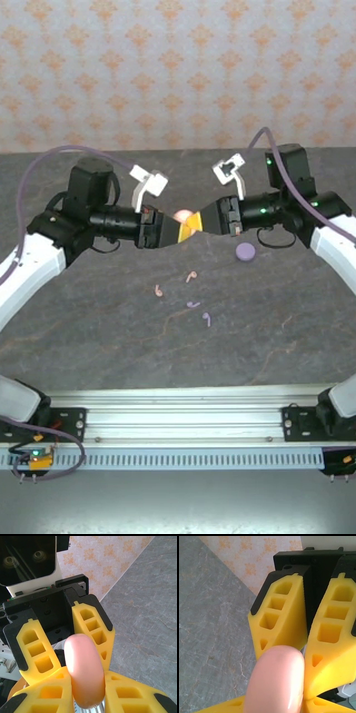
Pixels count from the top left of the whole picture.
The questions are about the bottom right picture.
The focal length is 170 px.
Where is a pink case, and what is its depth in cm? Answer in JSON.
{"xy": [274, 691], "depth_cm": 5.7}
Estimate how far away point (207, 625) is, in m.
0.447
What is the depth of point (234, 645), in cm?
47.8
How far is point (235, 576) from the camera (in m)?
0.648
